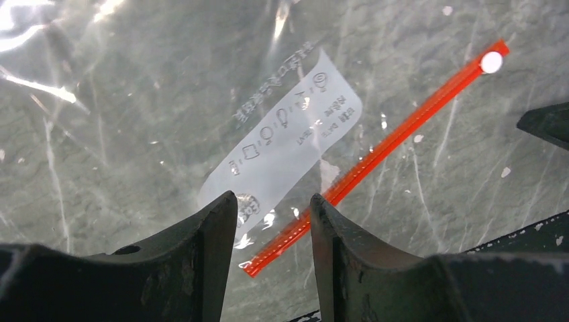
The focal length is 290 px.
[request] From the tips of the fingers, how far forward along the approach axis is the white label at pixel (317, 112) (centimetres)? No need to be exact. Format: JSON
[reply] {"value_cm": 8}
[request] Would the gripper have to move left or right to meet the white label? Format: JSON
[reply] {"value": "right"}
